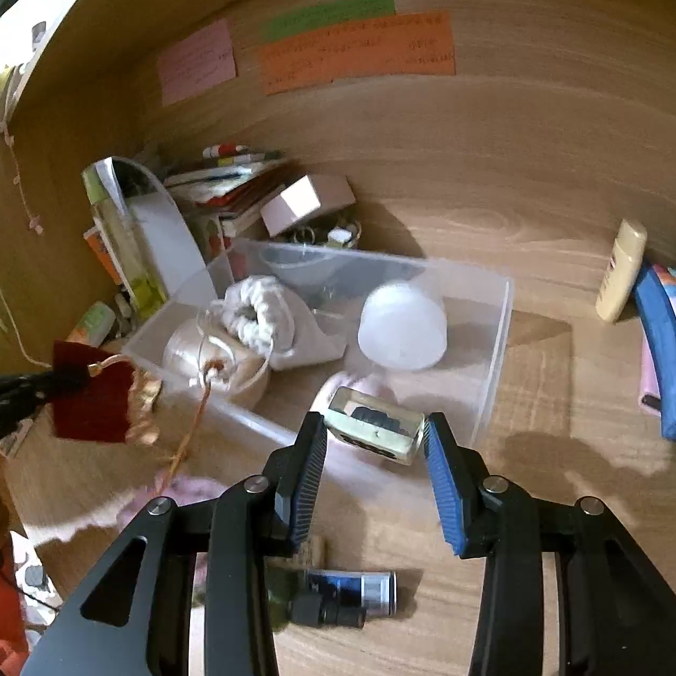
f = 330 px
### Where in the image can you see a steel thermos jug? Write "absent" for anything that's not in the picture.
absent

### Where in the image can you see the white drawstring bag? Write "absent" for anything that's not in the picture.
column 271, row 320

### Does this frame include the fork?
No.

